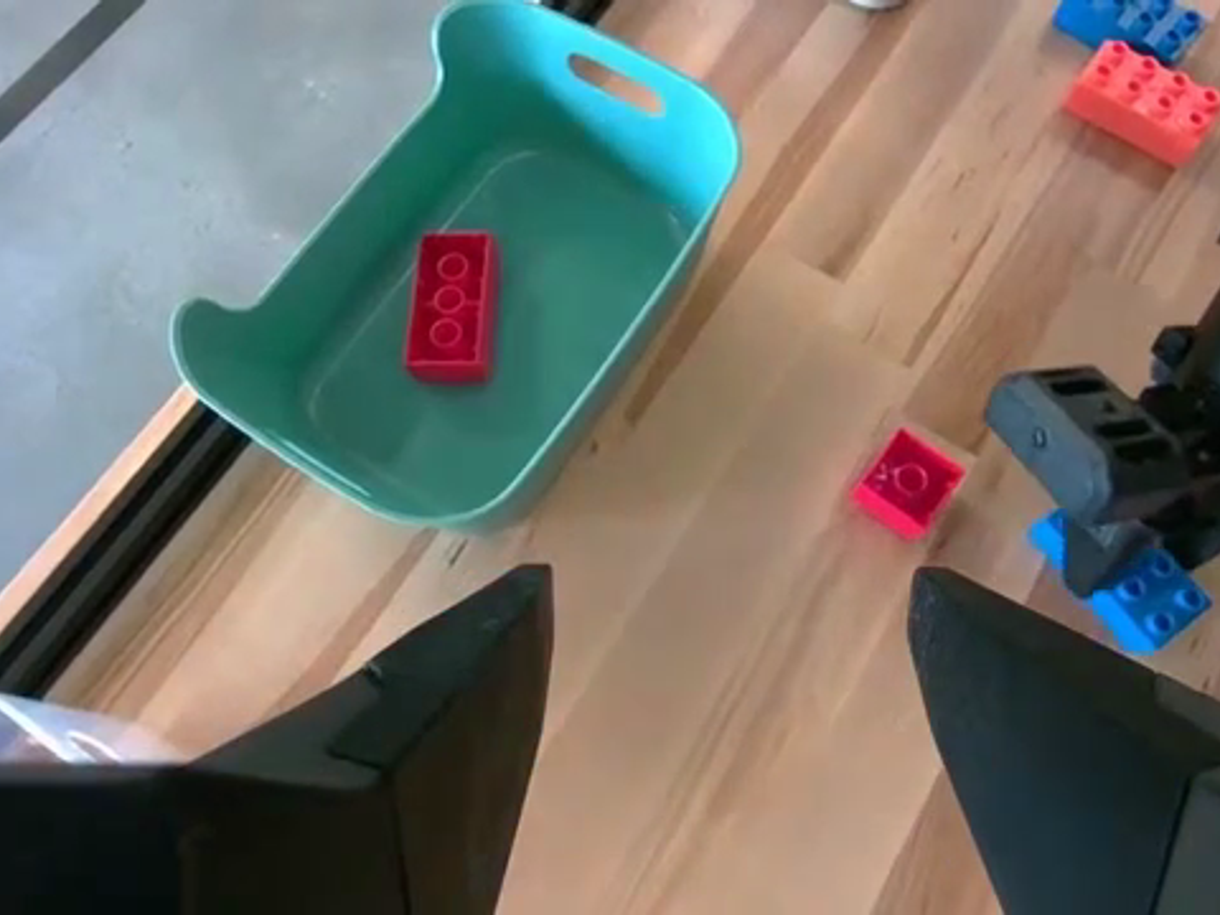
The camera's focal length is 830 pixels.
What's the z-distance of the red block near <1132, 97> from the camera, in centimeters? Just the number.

38.5

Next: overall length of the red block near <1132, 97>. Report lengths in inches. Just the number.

2.5

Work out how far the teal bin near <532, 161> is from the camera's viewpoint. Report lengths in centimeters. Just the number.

39.3

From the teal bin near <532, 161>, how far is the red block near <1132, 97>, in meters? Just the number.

0.286

